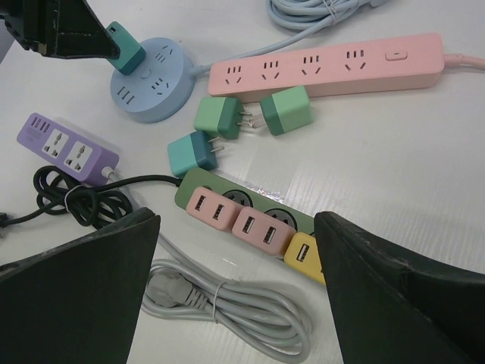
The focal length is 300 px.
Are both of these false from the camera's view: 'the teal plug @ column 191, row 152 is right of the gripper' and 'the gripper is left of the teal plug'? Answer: yes
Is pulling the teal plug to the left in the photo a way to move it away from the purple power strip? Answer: no
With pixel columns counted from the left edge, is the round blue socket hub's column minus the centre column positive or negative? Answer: negative
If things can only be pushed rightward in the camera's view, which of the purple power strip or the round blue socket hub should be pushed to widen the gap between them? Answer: the round blue socket hub
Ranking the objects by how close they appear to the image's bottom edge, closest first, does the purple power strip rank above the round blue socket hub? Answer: yes
